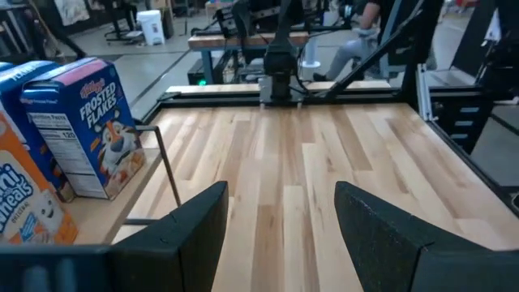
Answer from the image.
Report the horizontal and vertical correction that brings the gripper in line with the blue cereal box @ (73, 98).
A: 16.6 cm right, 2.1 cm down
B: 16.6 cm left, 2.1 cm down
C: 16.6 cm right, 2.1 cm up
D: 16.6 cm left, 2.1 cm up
D

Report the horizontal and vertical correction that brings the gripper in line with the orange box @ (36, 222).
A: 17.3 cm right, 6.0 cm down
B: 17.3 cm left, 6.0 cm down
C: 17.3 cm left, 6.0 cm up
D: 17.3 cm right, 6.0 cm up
B

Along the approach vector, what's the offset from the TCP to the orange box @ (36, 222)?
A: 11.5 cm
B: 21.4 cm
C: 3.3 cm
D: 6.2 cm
D

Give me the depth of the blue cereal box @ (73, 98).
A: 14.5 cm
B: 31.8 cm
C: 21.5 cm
C

